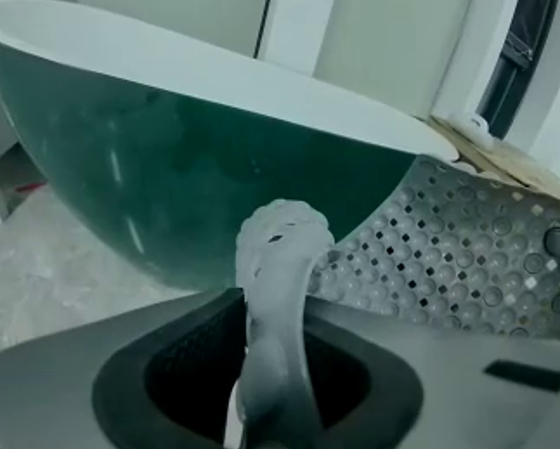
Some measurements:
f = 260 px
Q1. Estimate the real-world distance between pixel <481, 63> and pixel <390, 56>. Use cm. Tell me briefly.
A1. Pixel <481, 63> and pixel <390, 56> are 46.7 cm apart.

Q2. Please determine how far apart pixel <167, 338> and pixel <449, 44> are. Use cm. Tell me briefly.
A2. The real-world distance between pixel <167, 338> and pixel <449, 44> is approximately 162.7 cm.

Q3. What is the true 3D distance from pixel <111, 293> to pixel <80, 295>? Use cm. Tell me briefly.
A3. The distance from pixel <111, 293> to pixel <80, 295> is 4.5 cm.

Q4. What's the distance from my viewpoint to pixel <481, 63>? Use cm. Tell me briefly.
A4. In this image, the depth of pixel <481, 63> is roughly 96.7 cm.

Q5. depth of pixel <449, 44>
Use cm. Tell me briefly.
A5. The distance from the camera to pixel <449, 44> is 103.7 cm.

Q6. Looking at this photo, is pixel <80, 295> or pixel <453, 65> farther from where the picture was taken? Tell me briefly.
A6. Of the pair pixel <80, 295> and pixel <453, 65>, the one farther out is pixel <453, 65>.

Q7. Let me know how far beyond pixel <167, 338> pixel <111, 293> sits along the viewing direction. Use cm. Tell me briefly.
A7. Pixel <111, 293> is more remote from the camera than pixel <167, 338> by 25.6 cm.

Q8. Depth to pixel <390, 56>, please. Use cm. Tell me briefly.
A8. In camera coordinates, pixel <390, 56> has a depth of 104.2 cm.

